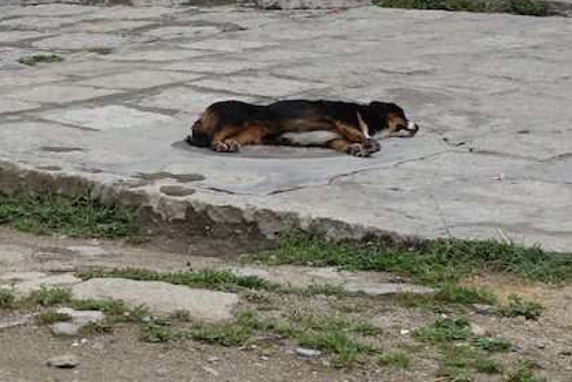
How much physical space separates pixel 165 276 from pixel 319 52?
14.3 ft

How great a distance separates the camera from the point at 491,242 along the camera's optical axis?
550cm

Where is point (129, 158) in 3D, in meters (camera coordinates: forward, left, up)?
(6.85, 0.64, 0.13)

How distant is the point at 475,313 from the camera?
5.07m

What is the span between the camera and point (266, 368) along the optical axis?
464 centimetres

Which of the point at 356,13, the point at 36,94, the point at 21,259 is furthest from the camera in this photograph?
the point at 356,13

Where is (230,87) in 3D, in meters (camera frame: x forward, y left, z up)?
(8.53, 0.29, 0.53)

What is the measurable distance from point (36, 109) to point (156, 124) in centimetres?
70

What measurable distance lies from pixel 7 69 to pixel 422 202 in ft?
12.2

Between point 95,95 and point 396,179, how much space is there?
2256 mm

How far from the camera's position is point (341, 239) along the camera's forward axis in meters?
5.80

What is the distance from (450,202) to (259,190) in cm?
73

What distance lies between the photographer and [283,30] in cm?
1051

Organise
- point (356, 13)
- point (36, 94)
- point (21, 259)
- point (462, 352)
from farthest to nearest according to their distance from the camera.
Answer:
1. point (356, 13)
2. point (36, 94)
3. point (21, 259)
4. point (462, 352)

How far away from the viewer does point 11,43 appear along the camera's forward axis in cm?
1019

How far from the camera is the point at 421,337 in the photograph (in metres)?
4.87

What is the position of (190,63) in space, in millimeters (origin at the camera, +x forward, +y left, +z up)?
(9267, 535, 712)

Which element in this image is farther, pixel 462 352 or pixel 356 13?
pixel 356 13

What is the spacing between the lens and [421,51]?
31.4 ft

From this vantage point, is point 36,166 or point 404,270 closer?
point 404,270

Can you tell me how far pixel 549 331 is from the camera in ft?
16.1

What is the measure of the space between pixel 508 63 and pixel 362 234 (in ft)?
11.9

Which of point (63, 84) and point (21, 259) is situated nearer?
point (21, 259)
